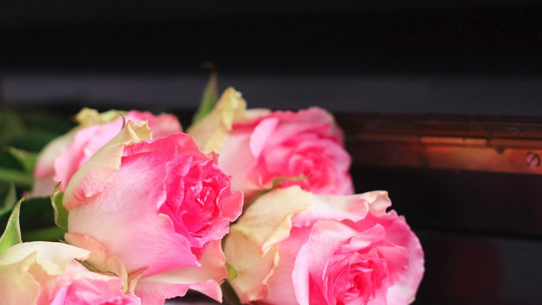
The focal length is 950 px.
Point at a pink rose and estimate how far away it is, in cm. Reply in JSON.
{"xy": [324, 257], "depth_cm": 32.4}
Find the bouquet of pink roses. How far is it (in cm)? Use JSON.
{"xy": [185, 240], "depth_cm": 30.0}
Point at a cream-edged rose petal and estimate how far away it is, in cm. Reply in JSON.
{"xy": [18, 286], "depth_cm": 29.4}
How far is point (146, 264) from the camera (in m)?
0.311
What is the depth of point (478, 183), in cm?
36.8
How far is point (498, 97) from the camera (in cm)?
35.1
